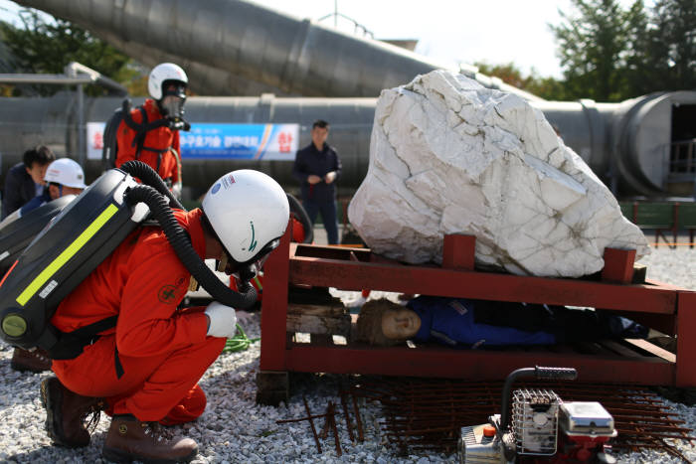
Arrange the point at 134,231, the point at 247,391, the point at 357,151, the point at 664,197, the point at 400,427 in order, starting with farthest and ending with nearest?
the point at 664,197 → the point at 357,151 → the point at 247,391 → the point at 400,427 → the point at 134,231

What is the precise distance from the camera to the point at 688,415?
2912mm

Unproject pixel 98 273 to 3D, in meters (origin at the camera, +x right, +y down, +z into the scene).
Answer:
(-1.02, 0.17, 2.13)

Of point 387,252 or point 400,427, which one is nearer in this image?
point 400,427

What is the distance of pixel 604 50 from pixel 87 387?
28.8 metres

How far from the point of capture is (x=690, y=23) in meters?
22.2

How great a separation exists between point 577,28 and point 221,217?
29569 millimetres

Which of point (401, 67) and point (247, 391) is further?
point (401, 67)

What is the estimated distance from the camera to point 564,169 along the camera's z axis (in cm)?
318

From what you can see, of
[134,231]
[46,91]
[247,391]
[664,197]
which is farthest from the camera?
[46,91]

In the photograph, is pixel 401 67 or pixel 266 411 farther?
pixel 401 67

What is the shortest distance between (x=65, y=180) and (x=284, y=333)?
239 cm

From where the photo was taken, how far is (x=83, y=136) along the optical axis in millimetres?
11586

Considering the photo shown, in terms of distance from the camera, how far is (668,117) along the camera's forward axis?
42.0 ft

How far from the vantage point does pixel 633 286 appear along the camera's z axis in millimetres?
2998

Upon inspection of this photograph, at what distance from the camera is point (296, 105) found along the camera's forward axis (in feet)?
38.8

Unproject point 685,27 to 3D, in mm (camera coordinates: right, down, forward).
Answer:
(14386, -8729, 22297)

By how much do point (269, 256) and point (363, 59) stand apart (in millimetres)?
11359

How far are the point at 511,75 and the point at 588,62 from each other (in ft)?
24.0

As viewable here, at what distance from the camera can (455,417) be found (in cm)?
267

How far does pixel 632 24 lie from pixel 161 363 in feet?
93.0

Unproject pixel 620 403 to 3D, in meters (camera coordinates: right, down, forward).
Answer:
(1.48, 0.93, 2.84)

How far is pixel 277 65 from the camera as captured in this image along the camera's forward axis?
1359 centimetres
